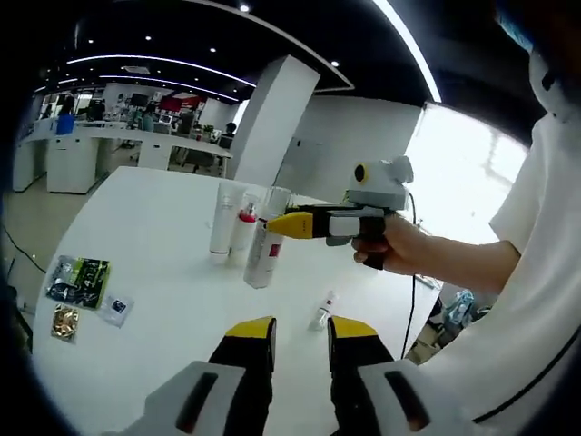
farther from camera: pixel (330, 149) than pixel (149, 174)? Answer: yes
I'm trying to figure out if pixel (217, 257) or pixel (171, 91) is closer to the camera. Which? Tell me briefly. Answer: The nearer one is pixel (217, 257).
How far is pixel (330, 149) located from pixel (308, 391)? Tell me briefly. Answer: The distance is about 330.5 centimetres.
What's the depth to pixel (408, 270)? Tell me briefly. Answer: It's about 24.4 centimetres away.
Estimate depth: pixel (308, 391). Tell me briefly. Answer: I'd estimate 21.2 centimetres.
